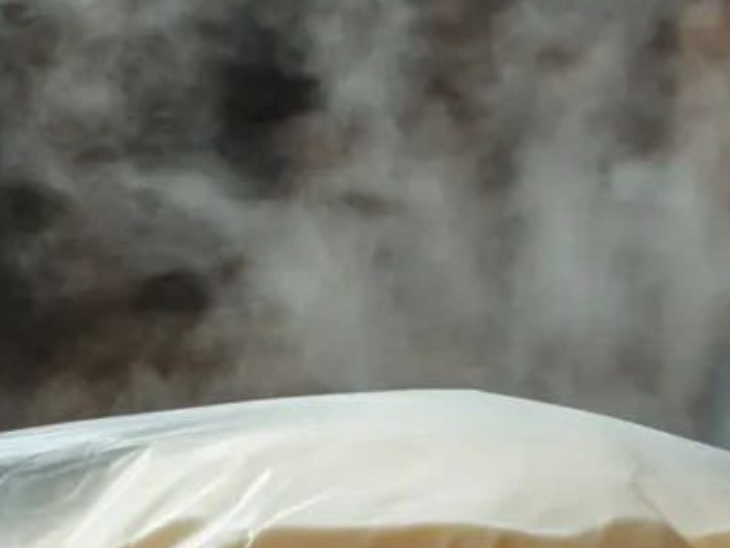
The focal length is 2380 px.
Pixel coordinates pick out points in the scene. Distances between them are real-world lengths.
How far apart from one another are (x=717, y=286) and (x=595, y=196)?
0.18 meters

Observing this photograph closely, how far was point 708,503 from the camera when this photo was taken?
0.69m

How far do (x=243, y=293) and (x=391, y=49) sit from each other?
0.33m

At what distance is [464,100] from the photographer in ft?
8.76

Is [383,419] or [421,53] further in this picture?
[421,53]

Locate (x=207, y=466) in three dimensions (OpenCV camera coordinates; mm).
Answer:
(-45, 55, 686)

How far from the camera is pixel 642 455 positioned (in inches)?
27.2

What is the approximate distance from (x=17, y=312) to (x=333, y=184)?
380 mm

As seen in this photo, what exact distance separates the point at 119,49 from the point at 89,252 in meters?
0.23

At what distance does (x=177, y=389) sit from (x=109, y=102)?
33cm

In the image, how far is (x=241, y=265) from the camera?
2.67 metres

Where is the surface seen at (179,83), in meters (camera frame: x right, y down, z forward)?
(-0.21, -0.21, 2.67)

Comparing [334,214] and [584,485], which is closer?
[584,485]

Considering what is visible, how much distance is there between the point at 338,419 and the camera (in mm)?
705

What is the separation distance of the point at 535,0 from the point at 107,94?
19.3 inches

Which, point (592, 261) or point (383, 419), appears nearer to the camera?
point (383, 419)

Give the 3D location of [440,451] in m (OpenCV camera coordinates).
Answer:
(0.02, 0.05, 0.68)

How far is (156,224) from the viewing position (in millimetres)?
2776

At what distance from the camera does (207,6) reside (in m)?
2.67

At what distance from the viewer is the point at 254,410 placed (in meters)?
0.73

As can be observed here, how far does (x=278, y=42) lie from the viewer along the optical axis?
2.66m
